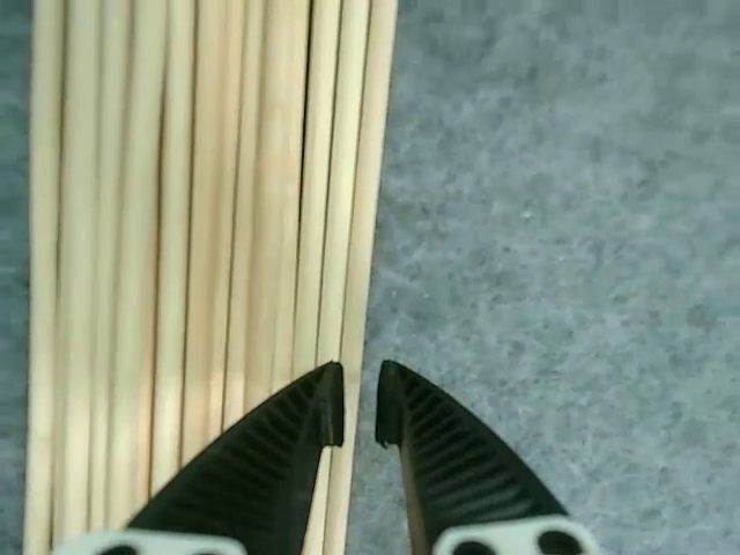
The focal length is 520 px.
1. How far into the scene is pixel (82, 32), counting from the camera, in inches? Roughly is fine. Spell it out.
Four inches.
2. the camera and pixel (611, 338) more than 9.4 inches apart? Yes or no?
No.
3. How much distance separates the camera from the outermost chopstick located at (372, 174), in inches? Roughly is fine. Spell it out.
Five inches.
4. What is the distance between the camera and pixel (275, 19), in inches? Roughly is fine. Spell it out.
Four inches.
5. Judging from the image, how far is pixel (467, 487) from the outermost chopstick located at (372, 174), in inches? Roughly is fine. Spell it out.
Three inches.
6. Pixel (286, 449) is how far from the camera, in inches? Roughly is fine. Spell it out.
Four inches.
